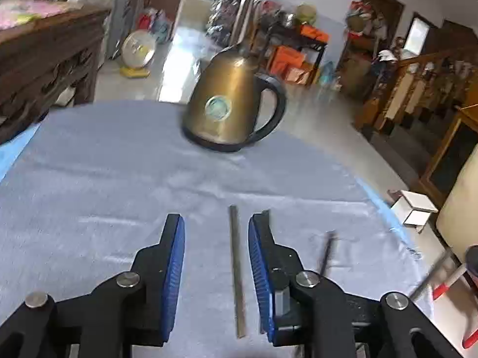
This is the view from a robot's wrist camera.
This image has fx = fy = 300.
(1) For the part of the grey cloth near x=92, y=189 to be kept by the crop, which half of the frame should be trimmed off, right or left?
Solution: right
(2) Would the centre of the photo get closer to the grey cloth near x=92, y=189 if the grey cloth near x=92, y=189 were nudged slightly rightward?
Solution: yes
